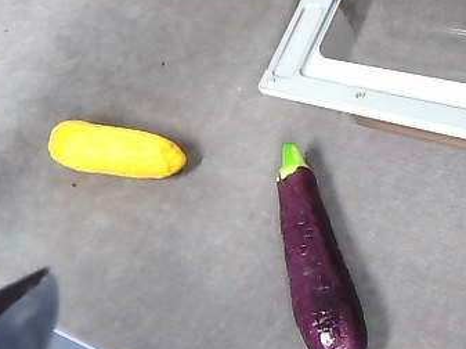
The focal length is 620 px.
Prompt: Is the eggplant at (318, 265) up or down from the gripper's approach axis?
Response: down

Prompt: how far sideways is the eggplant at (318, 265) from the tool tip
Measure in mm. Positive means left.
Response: -27

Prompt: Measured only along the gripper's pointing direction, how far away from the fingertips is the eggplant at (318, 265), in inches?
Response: 10.1

